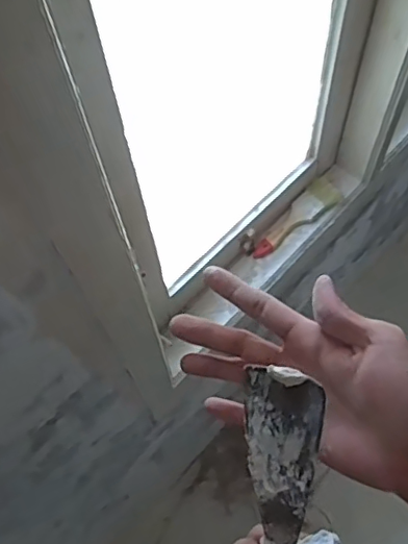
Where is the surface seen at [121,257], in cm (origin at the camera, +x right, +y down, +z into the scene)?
(-6.8, -1.1, 50.4)

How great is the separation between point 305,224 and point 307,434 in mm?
731

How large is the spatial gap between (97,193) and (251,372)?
185mm

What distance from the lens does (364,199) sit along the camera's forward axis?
1078mm

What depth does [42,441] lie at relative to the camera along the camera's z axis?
64.1cm

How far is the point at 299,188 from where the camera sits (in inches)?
39.34

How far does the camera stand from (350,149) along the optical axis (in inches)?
39.18

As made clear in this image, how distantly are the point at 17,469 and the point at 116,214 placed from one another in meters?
0.34

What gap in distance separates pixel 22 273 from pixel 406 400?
0.27 meters

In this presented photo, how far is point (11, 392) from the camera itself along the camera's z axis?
51.5cm

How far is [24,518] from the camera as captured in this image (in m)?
0.72

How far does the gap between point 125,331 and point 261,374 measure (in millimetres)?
306

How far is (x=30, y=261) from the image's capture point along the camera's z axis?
0.41 m

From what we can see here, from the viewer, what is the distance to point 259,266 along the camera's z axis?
0.97m

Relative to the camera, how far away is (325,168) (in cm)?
103.5

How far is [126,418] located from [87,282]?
1.134 feet

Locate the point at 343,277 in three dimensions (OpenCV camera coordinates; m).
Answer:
(0.347, 0.017, 1.436)

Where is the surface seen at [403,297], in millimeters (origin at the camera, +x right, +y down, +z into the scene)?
(581, 77, 1683)
